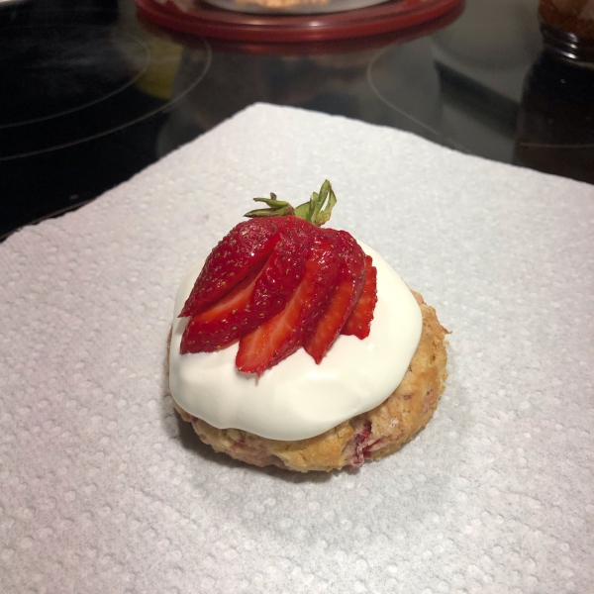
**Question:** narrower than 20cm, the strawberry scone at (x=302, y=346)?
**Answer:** yes

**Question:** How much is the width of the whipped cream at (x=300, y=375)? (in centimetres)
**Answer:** approx. 6.3cm

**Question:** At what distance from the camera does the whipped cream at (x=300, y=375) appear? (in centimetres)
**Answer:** approx. 22.4cm

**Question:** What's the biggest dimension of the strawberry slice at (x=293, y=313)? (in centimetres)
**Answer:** approx. 3.7cm

